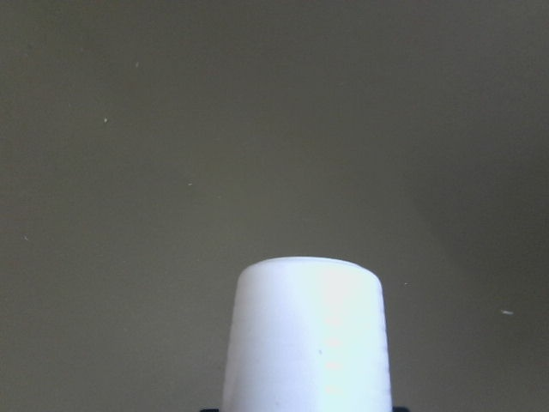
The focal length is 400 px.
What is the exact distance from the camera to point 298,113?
0.714 ft

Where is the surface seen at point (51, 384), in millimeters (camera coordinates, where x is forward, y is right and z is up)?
(334, -189, -149)

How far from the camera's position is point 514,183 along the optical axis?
0.793 ft

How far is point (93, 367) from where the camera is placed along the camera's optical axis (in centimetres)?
32.5

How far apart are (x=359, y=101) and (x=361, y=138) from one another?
0.02m

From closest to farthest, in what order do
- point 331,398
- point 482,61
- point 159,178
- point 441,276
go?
point 331,398, point 482,61, point 159,178, point 441,276

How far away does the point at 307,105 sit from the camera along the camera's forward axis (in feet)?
0.71

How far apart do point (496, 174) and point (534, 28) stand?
81mm

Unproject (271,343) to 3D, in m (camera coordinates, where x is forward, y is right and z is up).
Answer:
(0.113, -0.001, -0.038)

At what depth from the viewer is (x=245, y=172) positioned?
23.6 centimetres

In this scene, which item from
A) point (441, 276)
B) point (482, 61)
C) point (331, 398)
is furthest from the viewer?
point (441, 276)

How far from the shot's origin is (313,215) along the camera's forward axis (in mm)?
253

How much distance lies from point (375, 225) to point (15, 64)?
0.22 m

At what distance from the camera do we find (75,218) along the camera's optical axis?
0.25 m

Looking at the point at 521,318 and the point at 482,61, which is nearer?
the point at 482,61

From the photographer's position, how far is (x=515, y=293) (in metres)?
0.28

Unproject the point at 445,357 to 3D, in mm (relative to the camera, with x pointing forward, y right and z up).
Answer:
(316, 135, -118)

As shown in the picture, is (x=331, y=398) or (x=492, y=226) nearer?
(x=331, y=398)

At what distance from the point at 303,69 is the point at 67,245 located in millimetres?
185

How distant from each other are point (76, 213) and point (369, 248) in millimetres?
188

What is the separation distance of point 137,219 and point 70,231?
0.145ft

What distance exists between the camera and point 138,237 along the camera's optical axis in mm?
258

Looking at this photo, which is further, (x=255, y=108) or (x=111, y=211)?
(x=111, y=211)
